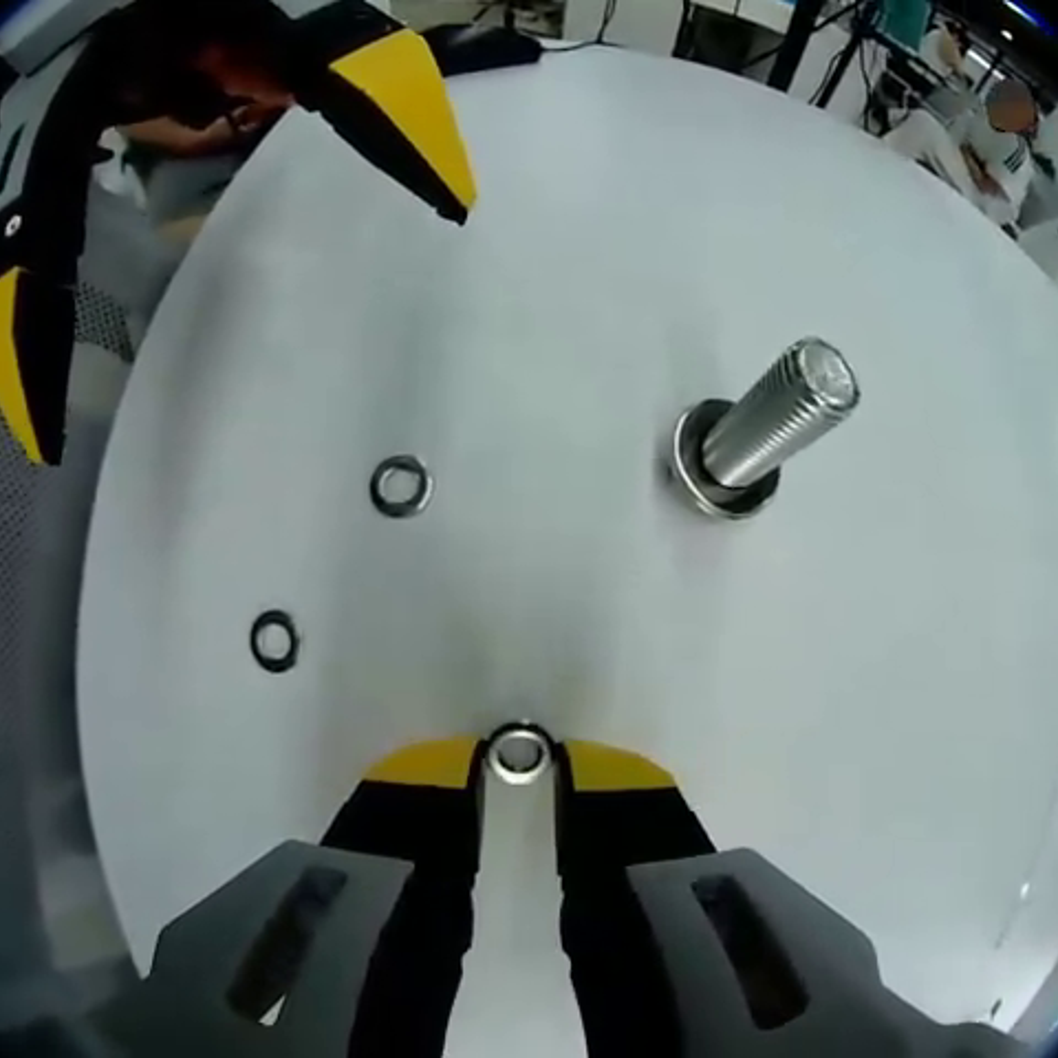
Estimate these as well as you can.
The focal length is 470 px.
Set the gripper width for the small washer at (404, 463): how wide is it?
Answer: 1.9 cm
So how far away from us is the small washer at (404, 463) in this picture?
Answer: 13.8 cm
